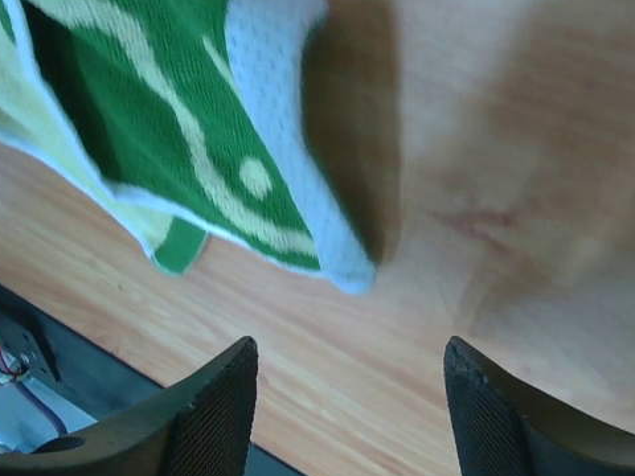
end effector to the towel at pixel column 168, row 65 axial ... 1.9 inches
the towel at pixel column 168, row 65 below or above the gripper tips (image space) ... above
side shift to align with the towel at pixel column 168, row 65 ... 1.9 inches to the left
